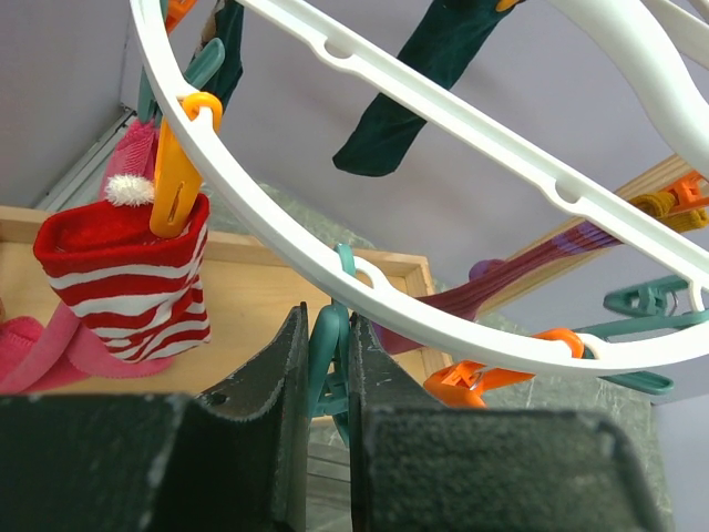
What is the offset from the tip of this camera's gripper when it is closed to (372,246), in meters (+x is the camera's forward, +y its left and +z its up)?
(0.599, -0.040, 0.056)

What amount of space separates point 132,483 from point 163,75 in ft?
0.390

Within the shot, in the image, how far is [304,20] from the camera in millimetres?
167

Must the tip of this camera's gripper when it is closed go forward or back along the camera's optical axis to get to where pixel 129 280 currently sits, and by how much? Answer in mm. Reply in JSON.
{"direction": "forward", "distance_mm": 35}

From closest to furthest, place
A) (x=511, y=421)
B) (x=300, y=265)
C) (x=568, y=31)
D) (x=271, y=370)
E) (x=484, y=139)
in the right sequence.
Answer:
(x=511, y=421) < (x=271, y=370) < (x=300, y=265) < (x=484, y=139) < (x=568, y=31)

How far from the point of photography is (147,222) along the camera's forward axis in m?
0.166

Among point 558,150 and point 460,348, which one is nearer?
point 460,348

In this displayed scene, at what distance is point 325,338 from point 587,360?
0.267ft

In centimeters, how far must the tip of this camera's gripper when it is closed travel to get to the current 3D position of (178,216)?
7.1

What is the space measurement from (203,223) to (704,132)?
222 millimetres

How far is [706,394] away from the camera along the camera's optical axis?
0.879 m

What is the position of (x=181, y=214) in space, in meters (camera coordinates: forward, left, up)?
(0.161, 0.064, 0.020)

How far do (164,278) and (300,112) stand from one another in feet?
1.503

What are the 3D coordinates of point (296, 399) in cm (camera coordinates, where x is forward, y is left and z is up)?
(8.9, 1.2, -2.7)

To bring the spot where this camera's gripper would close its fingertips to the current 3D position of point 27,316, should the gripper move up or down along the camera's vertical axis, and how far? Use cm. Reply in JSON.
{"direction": "down", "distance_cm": 3.1}

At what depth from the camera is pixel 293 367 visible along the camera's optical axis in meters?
0.094

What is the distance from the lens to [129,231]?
0.546 ft

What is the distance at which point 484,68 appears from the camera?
1.611 feet

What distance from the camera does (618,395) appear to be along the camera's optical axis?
88.4 centimetres

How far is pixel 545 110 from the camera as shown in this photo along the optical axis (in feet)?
1.667

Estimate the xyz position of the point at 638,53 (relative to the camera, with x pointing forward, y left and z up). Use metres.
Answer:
(0.183, -0.122, 0.092)

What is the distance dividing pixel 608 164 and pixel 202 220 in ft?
1.787

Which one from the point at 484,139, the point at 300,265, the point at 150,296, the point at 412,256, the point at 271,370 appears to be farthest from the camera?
the point at 412,256

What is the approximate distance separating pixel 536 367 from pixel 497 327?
0.705 m

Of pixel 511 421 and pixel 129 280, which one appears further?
pixel 129 280

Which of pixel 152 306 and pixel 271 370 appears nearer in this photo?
pixel 271 370

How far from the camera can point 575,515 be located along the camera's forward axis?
2.8 centimetres
